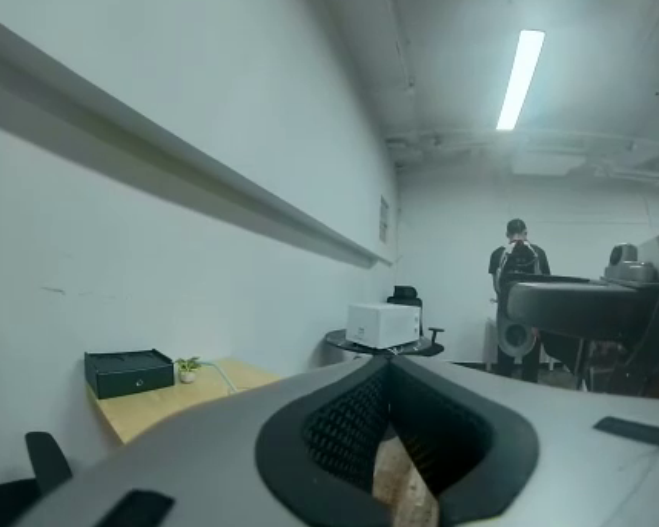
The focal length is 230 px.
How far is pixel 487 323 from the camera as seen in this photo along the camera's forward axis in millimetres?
2603

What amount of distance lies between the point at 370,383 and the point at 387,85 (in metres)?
2.621

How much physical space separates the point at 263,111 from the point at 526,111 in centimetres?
282.9

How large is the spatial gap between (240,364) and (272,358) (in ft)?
1.164

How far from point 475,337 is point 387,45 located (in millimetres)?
3512

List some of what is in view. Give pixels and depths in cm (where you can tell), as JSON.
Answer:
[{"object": "worktop", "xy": [163, 404]}, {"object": "box", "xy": [131, 372]}, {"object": "person", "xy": [516, 261], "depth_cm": 133.0}]

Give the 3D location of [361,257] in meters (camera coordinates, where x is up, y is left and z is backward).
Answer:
(0.065, -0.343, -2.482)

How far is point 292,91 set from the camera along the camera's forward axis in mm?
1060

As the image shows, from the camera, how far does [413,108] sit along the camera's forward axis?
7.037 ft

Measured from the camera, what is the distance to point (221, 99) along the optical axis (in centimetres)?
72.2

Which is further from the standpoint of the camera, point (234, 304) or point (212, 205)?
point (234, 304)

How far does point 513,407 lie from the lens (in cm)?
5.1

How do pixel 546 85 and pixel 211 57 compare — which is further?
pixel 546 85

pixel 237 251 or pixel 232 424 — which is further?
pixel 237 251

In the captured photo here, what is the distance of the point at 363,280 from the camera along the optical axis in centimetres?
252.8

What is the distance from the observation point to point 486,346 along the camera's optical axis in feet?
8.420

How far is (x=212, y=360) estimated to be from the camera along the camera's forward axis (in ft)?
3.115

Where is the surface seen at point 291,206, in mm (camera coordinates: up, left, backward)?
(289, 202, -1188)
